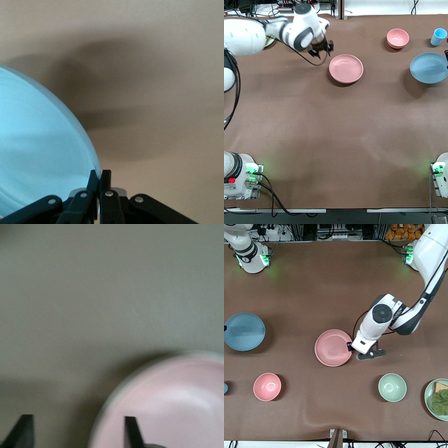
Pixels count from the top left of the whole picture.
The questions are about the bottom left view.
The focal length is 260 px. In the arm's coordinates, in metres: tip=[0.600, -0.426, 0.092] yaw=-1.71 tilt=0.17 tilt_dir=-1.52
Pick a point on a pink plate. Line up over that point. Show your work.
Pink plate: at (195, 431)
Where the gripper would land: (68, 400)
Error right in the image ≈ 0.123 m
Error up in the image ≈ -0.036 m
Image right, in the arm's axes = (cos(yaw), sin(yaw)) = (cos(-1.71), sin(-1.71)) = (-0.139, -0.990)
Image up, in the arm's axes = (-sin(yaw), cos(yaw)) = (0.990, -0.139)
Move = error right × image right + error up × image up = 0.123 × (-0.139, -0.990) + (-0.036) × (0.990, -0.139) = (-0.053, -0.117) m
Target = tip + move = (0.600, -0.426) + (-0.053, -0.117) = (0.547, -0.543) m
Distance to move = √((-0.053)² + (-0.117)²) = 0.128 m
Lined up already (within 0.02 m)? 0.128 ≥ 0.02, so no
